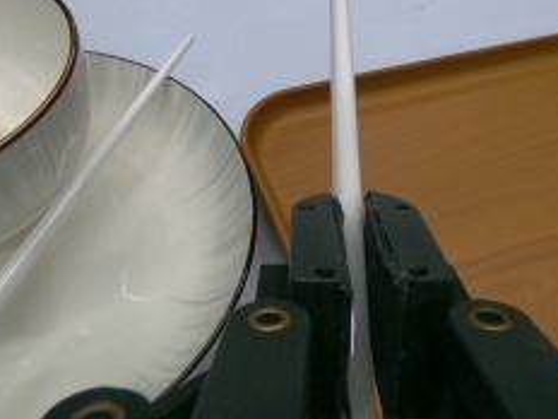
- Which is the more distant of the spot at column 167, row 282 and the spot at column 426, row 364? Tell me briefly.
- The spot at column 167, row 282 sits farther back.
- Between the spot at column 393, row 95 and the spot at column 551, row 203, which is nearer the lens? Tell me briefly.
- That's the spot at column 551, row 203.
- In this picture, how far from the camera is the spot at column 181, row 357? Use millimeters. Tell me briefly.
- Maybe 159 mm.
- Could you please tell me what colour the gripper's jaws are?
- Dark green or black
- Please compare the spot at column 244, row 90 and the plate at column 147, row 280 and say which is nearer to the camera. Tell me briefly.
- The plate at column 147, row 280 is closer.
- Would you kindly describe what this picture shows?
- A dark gripper holds a slender white stick near a brown wood-look tray, with a pale plate, part of a bowl or cup, and another white stick on the left.
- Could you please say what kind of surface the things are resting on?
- They are on a plain, pale bluish-white surface.
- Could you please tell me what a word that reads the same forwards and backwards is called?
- It is called a palindrome.
